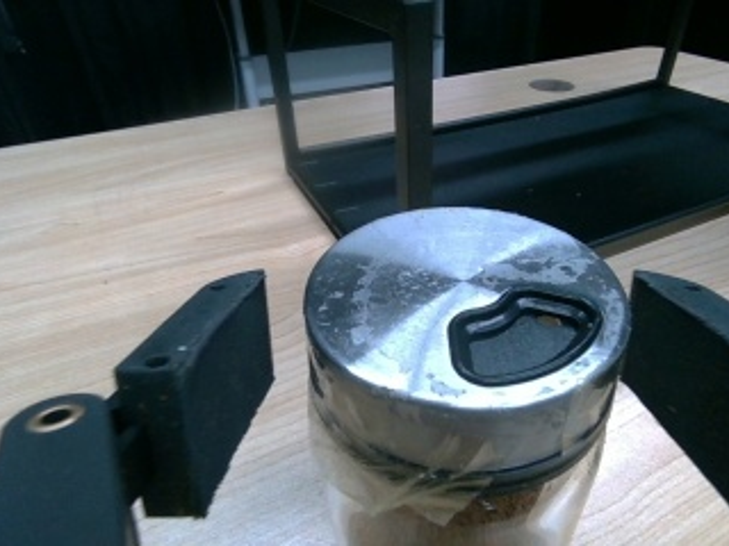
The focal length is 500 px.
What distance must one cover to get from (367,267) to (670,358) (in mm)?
55

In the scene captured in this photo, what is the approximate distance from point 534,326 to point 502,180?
0.862 ft

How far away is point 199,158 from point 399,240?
1.165ft

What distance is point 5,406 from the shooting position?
20.6 centimetres

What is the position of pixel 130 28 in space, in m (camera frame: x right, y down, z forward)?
(-0.773, -0.815, 1.688)

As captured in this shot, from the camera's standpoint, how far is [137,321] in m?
0.244

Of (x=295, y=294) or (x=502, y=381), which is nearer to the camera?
(x=502, y=381)

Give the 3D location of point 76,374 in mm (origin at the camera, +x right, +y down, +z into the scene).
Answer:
(-122, 43, 218)

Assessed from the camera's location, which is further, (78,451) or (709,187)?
(709,187)

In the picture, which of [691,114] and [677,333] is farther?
[691,114]

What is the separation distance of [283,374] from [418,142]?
0.108m

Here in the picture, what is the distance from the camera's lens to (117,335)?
23.7 centimetres

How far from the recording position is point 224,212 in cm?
32.9

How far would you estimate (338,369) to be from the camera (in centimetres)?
7.5

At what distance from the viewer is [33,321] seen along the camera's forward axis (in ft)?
0.818

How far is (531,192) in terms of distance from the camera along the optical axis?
30.9 cm

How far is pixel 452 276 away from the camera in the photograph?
87 millimetres

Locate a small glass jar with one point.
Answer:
(461, 342)
